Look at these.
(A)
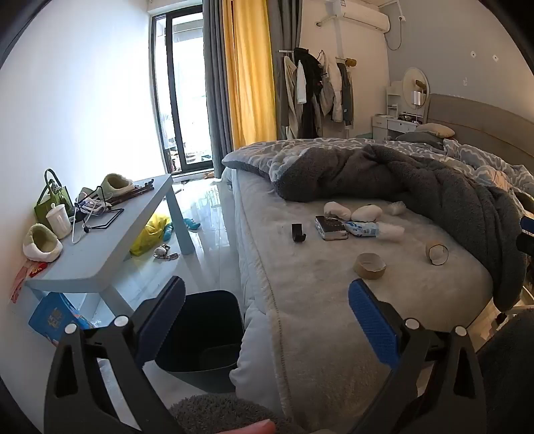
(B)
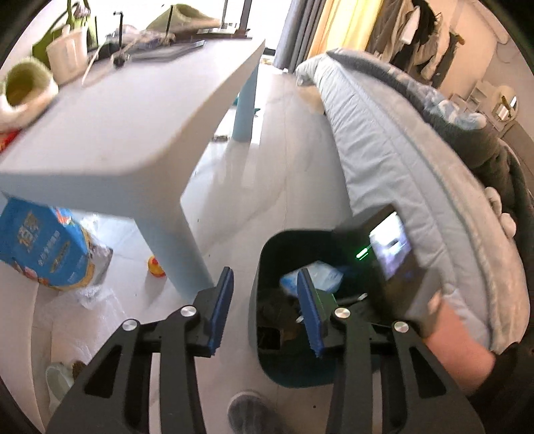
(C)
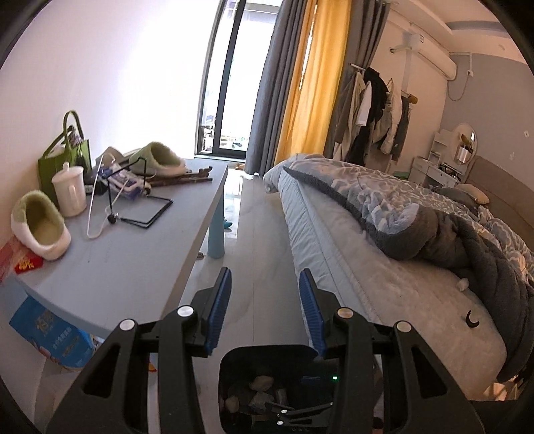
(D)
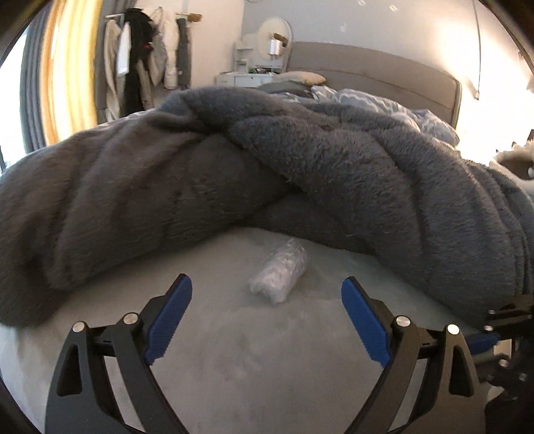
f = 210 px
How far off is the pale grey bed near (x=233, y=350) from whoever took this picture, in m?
0.127
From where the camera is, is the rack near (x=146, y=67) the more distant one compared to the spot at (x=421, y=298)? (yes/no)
yes
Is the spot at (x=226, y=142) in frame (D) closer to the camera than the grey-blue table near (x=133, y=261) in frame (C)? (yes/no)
yes
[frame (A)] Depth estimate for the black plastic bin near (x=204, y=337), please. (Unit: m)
0.575
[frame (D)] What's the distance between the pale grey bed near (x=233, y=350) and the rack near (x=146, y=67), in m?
1.867
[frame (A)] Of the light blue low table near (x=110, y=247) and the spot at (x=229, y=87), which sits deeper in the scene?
spot at (x=229, y=87)
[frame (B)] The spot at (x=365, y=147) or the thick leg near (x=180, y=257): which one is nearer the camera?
thick leg near (x=180, y=257)
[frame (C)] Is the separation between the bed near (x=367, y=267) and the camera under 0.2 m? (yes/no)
no
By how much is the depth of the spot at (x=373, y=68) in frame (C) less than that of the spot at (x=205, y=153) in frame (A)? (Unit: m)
0.851
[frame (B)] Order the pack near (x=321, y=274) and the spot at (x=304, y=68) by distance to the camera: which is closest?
pack near (x=321, y=274)
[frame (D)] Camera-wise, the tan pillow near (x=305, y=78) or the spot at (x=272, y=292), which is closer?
spot at (x=272, y=292)
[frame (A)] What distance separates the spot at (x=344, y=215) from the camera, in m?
0.459
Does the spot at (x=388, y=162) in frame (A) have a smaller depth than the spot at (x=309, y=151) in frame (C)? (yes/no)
yes
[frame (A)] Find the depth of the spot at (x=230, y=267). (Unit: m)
0.982
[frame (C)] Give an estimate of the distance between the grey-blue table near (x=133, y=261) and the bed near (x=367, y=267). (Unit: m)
0.464
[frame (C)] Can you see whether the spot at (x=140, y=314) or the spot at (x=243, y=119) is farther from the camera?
spot at (x=243, y=119)
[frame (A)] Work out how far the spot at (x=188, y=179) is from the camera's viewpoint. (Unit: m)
2.276
